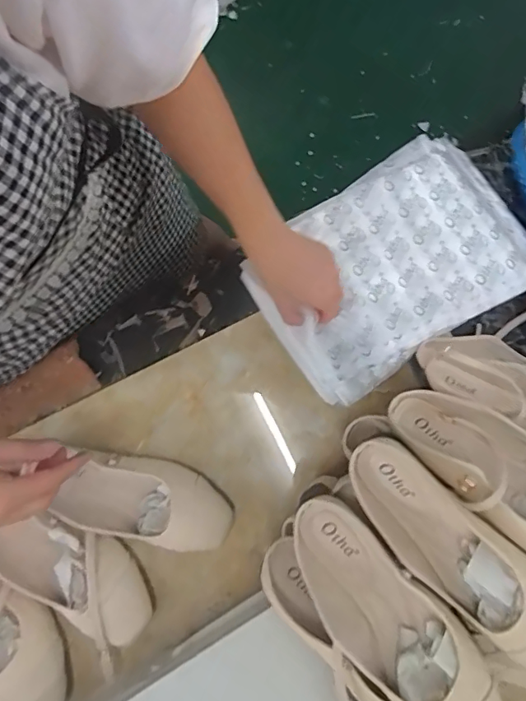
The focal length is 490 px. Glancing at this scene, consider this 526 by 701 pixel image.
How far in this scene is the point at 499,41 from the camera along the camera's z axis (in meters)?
1.370

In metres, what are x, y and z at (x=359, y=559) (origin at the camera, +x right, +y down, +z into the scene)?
(0.089, 0.179, 0.478)

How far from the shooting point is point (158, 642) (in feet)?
1.970

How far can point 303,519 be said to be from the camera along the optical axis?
1.617ft

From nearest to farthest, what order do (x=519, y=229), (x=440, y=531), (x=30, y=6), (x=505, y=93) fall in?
(x=30, y=6) < (x=440, y=531) < (x=519, y=229) < (x=505, y=93)

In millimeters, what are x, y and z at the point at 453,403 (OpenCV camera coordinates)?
(184, 46, 471)

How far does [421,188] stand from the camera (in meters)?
0.557

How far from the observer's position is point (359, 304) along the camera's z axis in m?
0.576

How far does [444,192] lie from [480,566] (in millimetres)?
388

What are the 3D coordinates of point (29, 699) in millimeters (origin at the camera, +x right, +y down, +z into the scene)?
(-228, 335, 596)

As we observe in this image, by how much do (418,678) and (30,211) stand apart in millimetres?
449

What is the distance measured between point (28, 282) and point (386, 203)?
1.297 feet

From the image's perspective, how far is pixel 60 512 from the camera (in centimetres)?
58.6

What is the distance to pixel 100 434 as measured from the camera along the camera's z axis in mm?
635

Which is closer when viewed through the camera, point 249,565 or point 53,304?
point 53,304

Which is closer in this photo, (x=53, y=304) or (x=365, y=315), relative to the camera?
(x=53, y=304)

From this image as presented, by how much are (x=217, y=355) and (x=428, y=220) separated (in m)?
0.306

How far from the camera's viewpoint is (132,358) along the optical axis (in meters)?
0.691

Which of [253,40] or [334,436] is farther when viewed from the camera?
[253,40]

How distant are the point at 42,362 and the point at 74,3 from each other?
491mm

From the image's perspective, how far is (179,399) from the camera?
0.631 meters

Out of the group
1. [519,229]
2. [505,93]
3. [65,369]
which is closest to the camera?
[519,229]

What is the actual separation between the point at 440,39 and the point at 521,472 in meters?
1.526
